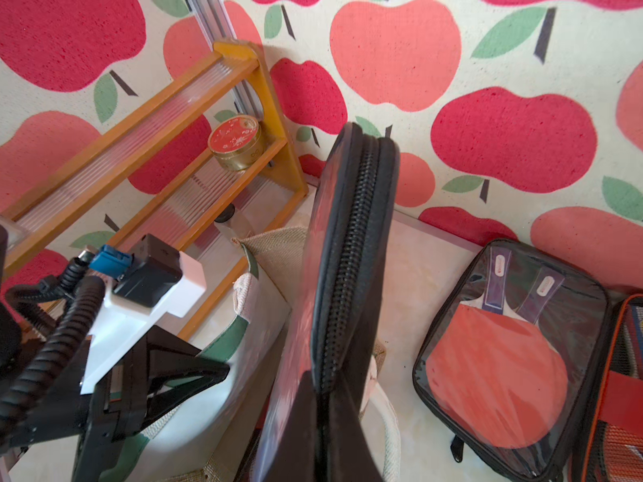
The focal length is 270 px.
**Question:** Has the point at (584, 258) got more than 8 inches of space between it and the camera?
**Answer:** Yes

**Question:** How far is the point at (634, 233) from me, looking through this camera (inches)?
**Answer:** Roughly 13.6 inches

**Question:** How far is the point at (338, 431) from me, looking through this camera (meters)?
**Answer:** Roughly 0.064 meters

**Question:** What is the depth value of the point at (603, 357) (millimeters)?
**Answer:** Roughly 351 millimeters

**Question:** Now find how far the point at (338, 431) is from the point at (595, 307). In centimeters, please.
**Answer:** Roughly 49.5 centimeters

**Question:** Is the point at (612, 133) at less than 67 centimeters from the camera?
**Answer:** Yes

